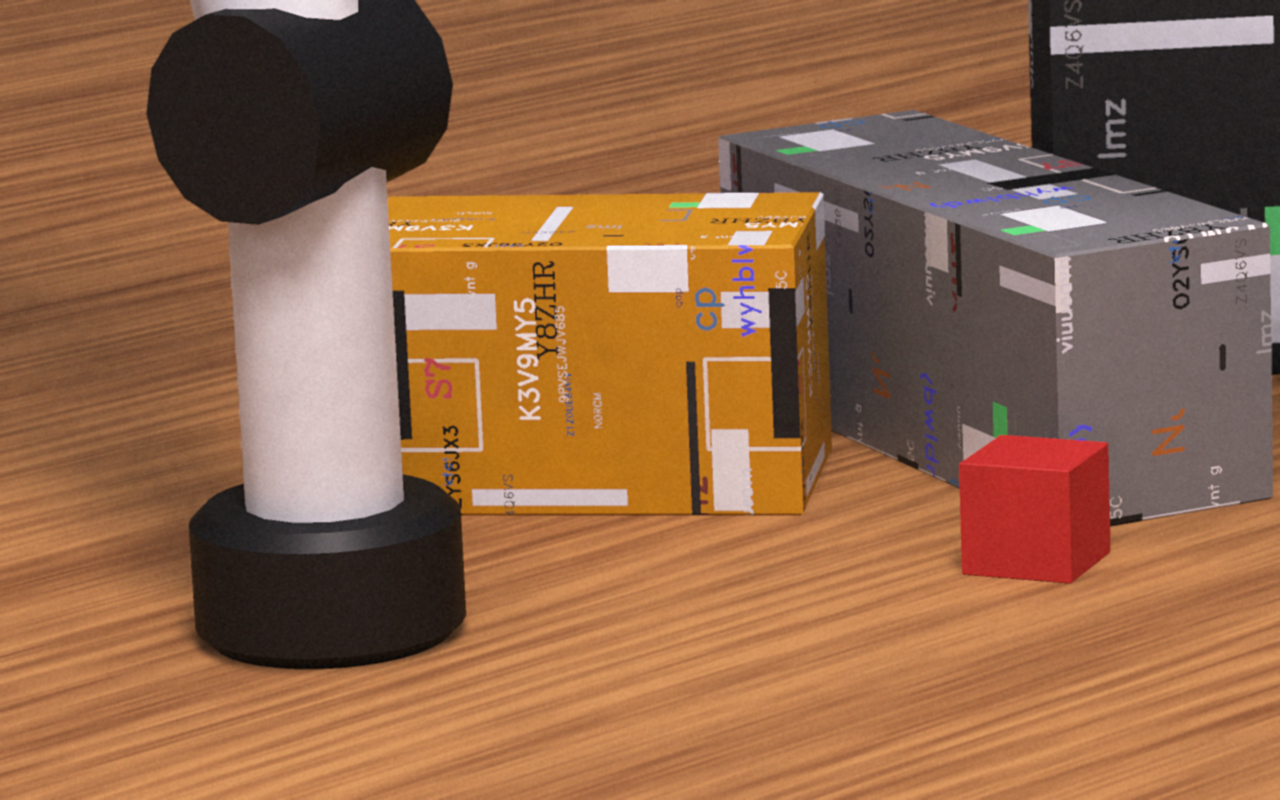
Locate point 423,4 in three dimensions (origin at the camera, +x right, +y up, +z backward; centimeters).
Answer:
(-9.3, 17.1, -224.8)

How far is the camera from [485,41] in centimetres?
215.2

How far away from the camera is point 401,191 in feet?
6.106

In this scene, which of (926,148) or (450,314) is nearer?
(450,314)

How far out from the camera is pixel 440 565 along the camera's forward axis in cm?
130.0

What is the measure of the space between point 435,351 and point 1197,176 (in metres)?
0.251

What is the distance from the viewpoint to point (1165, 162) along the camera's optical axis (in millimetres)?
1527

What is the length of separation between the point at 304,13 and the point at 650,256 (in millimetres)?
168

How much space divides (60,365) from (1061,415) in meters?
0.382

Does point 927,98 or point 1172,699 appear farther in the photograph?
point 927,98

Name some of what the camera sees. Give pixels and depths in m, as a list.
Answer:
- box (613, 351): 1.410 m

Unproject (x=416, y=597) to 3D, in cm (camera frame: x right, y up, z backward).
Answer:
(-5.6, -4.9, -129.4)

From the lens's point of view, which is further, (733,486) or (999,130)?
(999,130)

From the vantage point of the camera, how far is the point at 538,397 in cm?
141.7

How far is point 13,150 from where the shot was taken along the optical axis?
196.6 cm

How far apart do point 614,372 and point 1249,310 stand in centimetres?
17.2

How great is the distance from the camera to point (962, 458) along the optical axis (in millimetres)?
1429

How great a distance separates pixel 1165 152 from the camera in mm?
1526
